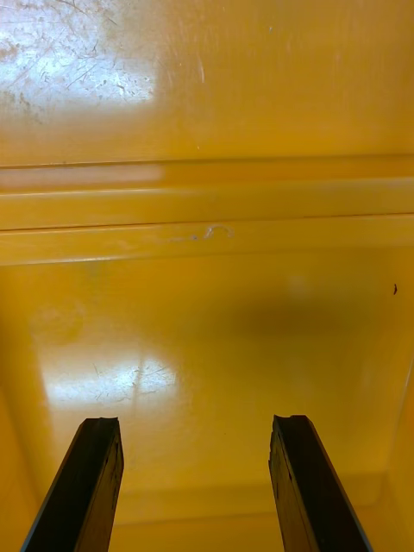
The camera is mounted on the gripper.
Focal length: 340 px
Pixel (263, 481) is it farther from camera than the yellow bin located at (207, 285)? Yes or no?
=> yes
Range to pixel (335, 264)? Measure in cm.
=> approx. 21.9 cm
Which has the larger distance to the camera, pixel (187, 481) or pixel (147, 162)?
=> pixel (187, 481)
